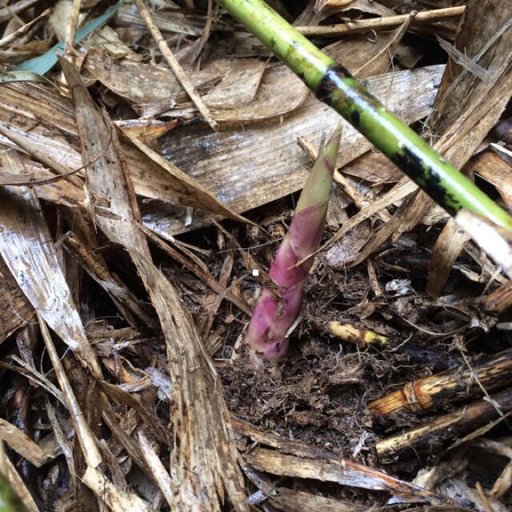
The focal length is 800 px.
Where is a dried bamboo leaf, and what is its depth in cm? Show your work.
Pixel: (278, 148)
Edges: (194, 177), (434, 90)
Apparent span = √((434 - 194)² + (177 - 90)²) = 255 px
Physical span ≈ 9.5 cm
Depth = focal length × physical span / apparent span = 800 × 9.5 / 255 = 29.8 cm
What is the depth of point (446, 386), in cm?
25.6
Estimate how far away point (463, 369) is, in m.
0.26
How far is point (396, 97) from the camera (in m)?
0.30
